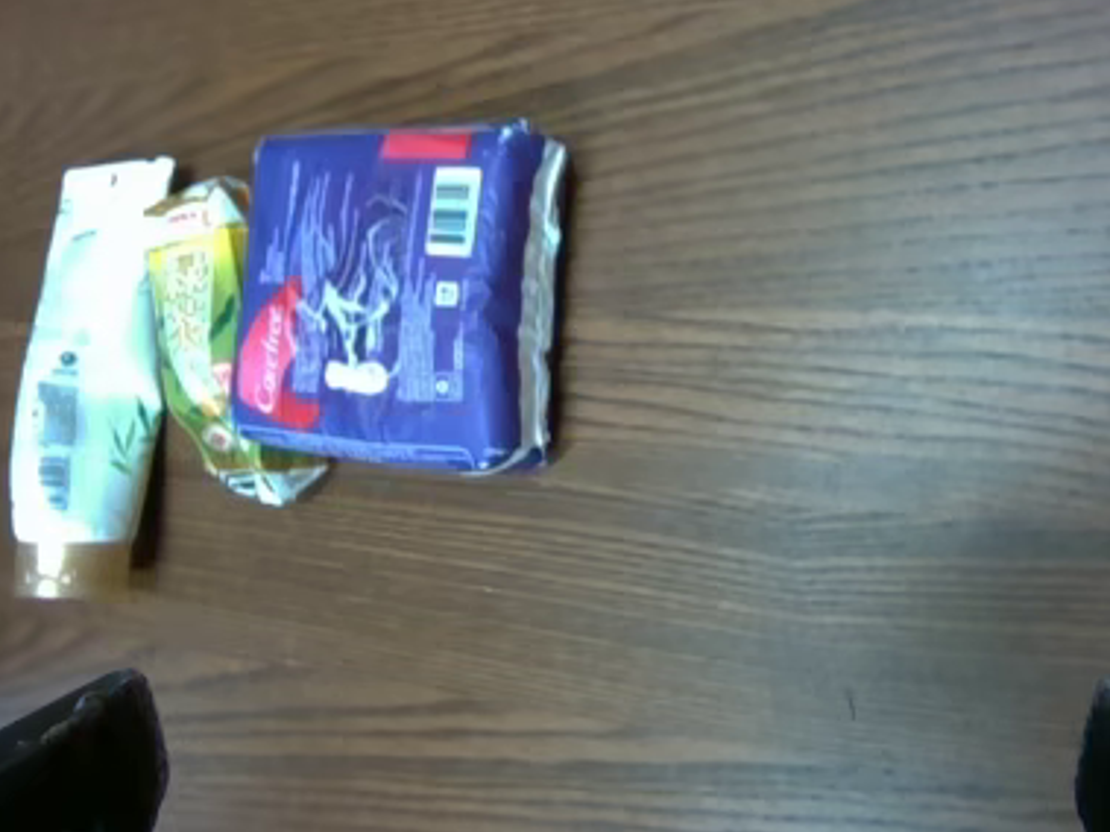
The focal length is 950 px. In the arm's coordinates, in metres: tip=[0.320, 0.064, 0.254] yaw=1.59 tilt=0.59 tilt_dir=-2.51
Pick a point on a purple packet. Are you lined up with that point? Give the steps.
Purple packet: pixel (393, 376)
Going straight down, the gripper lands at: (880, 504)
Offset right in the picture: about -0.170 m
Offset up in the picture: about 0.045 m
Picture right, in the arm's axes = (cos(yaw), sin(yaw)) = (cos(1.59), sin(1.59)) = (-0.019, 1.000)
Picture up, in the arm's axes = (-sin(yaw), cos(yaw)) = (-1.000, -0.019)
Move = offset right * picture right + offset up * picture up = -0.170 * (-0.019, 1.000) + 0.045 * (-1.000, -0.019) = (-0.042, -0.171) m
Target = tip + move = (0.320, 0.064) + (-0.042, -0.171) = (0.278, -0.107) m
Distance to move = sqrt((-0.042)^2 + (-0.171)^2) = 0.176 m
Lined up (within 0.02 m)? 0.176 >= 0.02, so no
